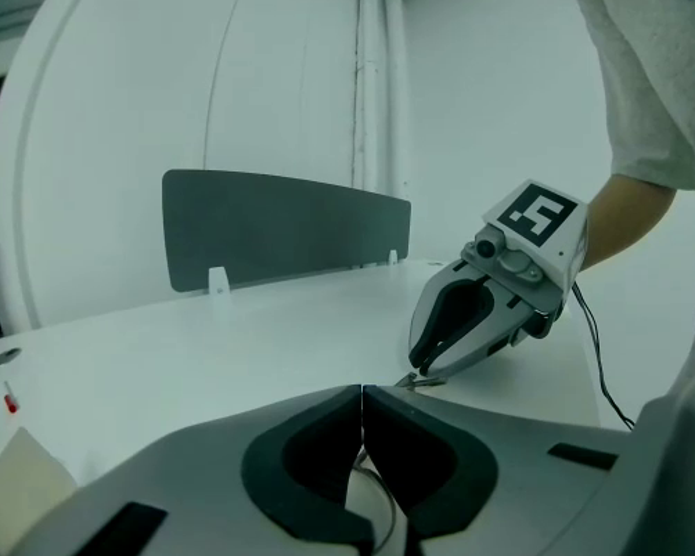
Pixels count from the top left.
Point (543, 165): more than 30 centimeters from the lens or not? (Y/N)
Y
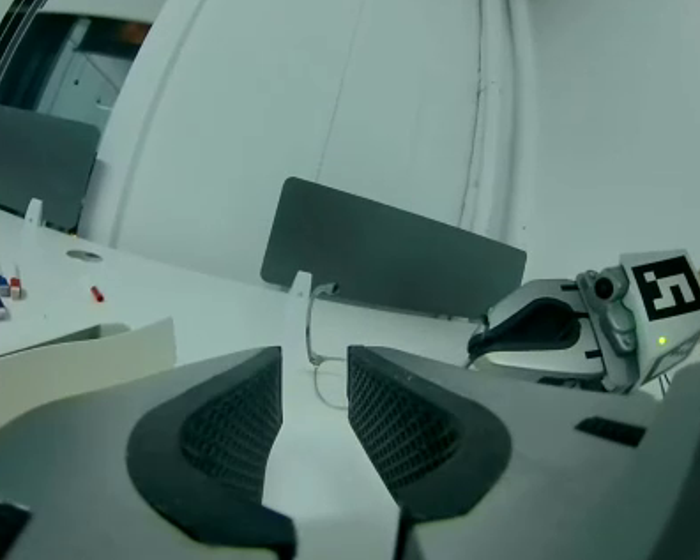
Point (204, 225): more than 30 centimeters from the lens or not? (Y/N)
Y
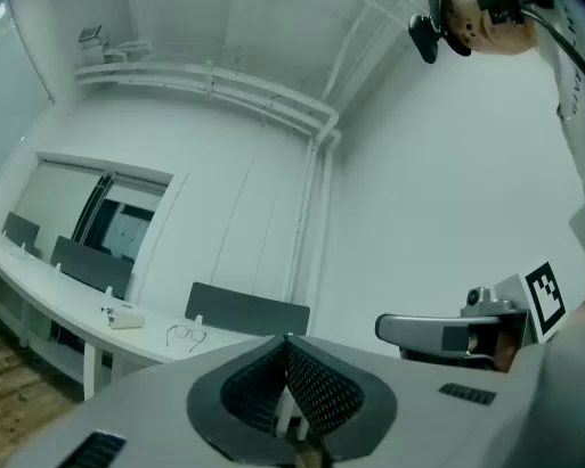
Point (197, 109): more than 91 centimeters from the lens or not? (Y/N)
Y
